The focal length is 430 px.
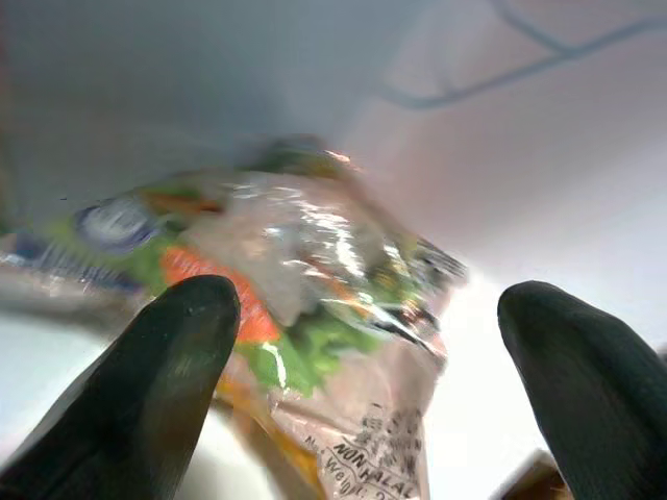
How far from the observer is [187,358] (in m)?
0.073

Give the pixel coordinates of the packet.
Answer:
(312, 272)

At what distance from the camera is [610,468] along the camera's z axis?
0.065m

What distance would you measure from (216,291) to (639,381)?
2.95 inches

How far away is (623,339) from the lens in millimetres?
68

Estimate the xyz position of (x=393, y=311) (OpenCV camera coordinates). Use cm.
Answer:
(2.0, 2.0, 15.2)

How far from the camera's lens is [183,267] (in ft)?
0.402

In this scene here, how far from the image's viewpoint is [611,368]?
65mm

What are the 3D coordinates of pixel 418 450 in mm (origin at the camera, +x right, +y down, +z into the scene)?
(26, 63, 137)

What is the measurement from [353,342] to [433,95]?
18.0 cm

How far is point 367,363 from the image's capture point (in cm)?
14.1

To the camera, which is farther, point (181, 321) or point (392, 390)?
point (392, 390)

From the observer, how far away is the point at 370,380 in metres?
0.139

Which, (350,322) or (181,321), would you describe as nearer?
(181,321)

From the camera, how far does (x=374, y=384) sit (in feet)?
0.457

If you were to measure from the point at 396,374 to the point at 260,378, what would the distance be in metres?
0.049

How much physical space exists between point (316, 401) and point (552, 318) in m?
0.075

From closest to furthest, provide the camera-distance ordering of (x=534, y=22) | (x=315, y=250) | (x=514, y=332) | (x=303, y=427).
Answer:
(x=514, y=332) < (x=303, y=427) < (x=315, y=250) < (x=534, y=22)
